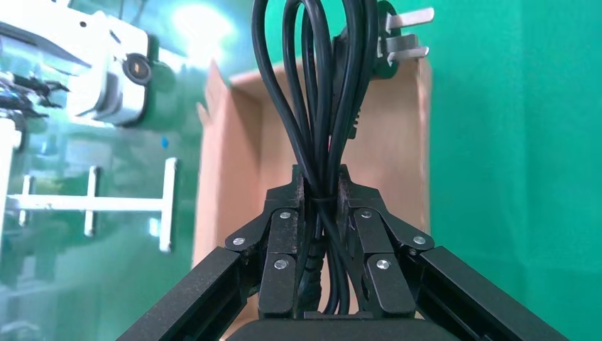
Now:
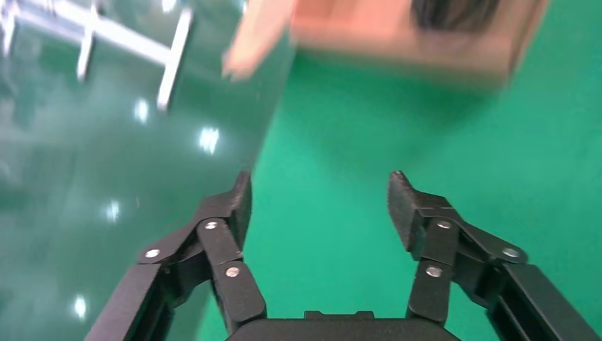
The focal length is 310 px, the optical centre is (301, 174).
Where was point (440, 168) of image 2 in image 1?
out of view
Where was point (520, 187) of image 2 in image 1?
out of view
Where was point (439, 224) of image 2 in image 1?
on the gripper
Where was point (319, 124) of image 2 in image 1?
out of view
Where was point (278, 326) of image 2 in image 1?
on the gripper
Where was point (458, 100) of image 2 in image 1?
out of view
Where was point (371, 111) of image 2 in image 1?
out of view
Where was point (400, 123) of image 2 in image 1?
out of view
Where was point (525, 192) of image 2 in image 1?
out of view
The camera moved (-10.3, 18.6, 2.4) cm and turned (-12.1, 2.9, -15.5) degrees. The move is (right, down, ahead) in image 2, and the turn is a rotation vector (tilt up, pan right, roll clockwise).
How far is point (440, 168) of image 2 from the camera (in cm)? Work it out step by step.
Match in image 1: out of view, so can't triangulate
Depth ≈ 25.4 cm
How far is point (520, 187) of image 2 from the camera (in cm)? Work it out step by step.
Match in image 1: out of view, so can't triangulate
Depth ≈ 22.4 cm
